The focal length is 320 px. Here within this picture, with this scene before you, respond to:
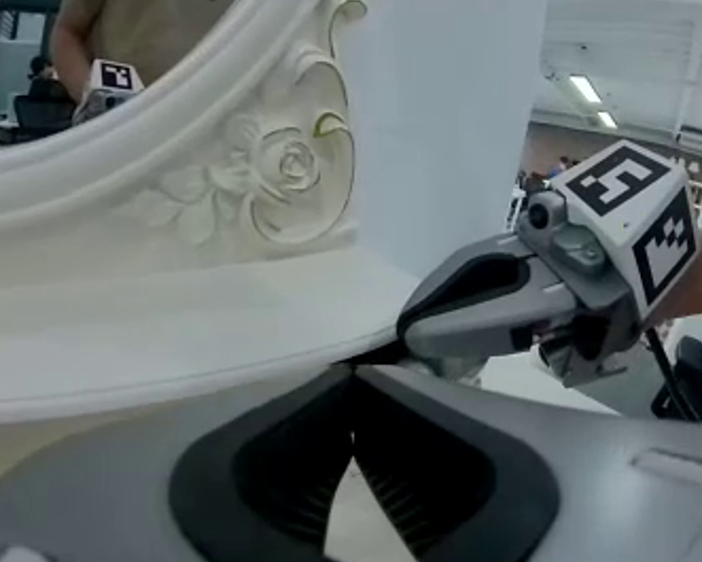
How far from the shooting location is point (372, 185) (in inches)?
15.87

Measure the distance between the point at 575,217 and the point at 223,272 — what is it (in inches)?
11.04

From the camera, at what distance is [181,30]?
0.579ft

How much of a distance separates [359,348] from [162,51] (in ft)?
0.866

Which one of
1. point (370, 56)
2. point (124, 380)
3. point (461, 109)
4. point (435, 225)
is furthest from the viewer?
point (435, 225)

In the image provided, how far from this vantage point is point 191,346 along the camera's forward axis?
189mm

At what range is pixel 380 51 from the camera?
304 mm

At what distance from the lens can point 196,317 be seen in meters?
0.216

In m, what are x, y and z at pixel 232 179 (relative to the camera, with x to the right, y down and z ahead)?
(-0.101, -0.083, 0.251)

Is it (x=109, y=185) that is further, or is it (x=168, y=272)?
(x=168, y=272)

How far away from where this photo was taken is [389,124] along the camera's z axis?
0.369 m

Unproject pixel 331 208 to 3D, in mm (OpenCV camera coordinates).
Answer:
(-20, -76, 332)

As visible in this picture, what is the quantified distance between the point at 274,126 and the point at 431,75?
26.8 centimetres

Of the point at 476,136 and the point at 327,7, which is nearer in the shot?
the point at 327,7

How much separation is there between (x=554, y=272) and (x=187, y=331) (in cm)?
23.9

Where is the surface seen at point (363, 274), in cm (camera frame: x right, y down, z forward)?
(1.3, -0.6, 33.3)

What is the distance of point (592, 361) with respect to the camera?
0.186m

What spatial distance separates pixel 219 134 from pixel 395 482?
0.252m

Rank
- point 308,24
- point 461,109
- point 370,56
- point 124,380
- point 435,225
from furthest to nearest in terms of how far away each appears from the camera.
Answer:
point 435,225, point 461,109, point 370,56, point 308,24, point 124,380

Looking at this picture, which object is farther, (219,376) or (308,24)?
(308,24)

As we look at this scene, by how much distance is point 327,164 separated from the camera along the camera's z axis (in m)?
0.305

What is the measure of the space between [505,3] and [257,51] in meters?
0.543

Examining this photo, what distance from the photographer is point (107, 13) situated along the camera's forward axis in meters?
0.150
